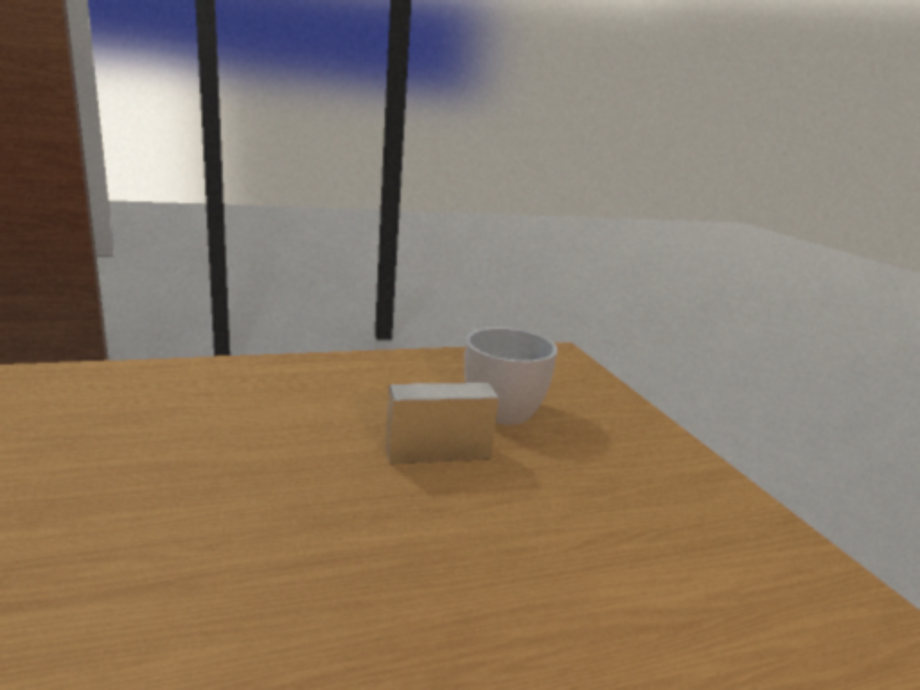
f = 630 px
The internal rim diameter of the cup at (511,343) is 6.5 centimeters.
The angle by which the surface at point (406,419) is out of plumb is 0 deg.
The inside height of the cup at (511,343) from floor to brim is 5.6 centimeters.
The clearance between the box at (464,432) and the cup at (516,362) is 2.2 centimeters.
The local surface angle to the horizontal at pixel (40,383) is 0 deg.
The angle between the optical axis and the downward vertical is 69 deg.
